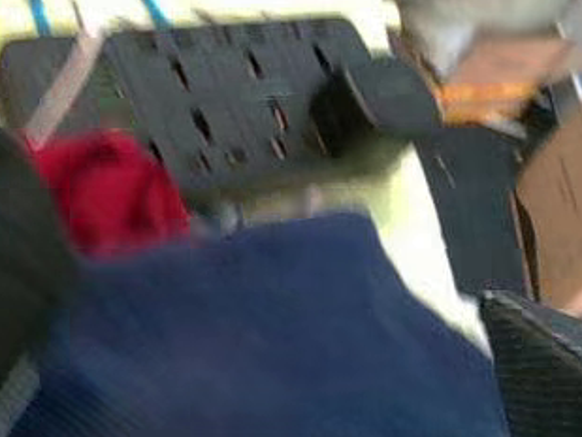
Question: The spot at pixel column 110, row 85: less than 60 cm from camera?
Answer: Yes

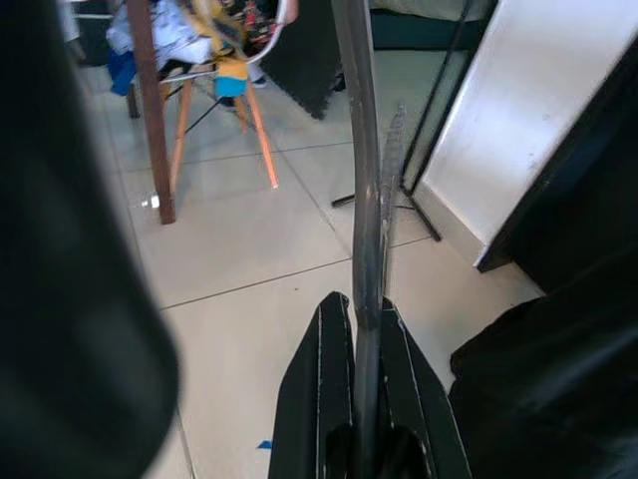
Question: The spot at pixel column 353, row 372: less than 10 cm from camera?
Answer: Yes

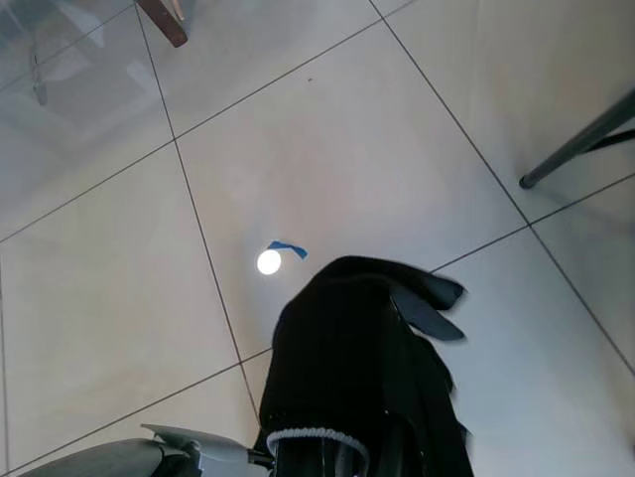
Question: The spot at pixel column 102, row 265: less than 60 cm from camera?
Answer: No

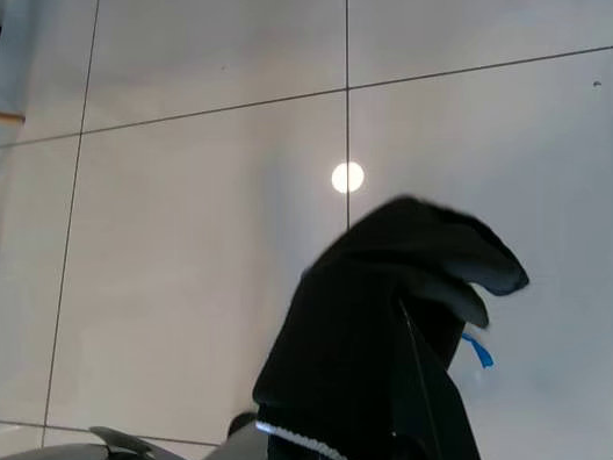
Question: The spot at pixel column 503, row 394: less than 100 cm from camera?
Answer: Yes

